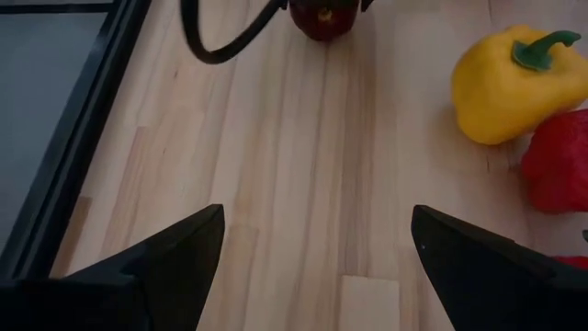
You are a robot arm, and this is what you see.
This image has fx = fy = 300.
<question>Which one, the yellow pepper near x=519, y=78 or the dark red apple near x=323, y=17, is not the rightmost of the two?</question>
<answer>the dark red apple</answer>
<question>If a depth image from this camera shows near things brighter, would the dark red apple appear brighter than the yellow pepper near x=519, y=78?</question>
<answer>no</answer>
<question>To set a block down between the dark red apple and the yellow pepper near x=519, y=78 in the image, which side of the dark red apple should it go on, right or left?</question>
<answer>right</answer>
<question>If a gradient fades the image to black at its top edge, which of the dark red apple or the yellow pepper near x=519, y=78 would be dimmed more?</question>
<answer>the dark red apple</answer>
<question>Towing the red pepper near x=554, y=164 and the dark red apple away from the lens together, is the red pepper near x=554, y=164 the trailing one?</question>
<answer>yes</answer>
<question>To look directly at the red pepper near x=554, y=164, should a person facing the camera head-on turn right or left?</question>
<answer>left</answer>
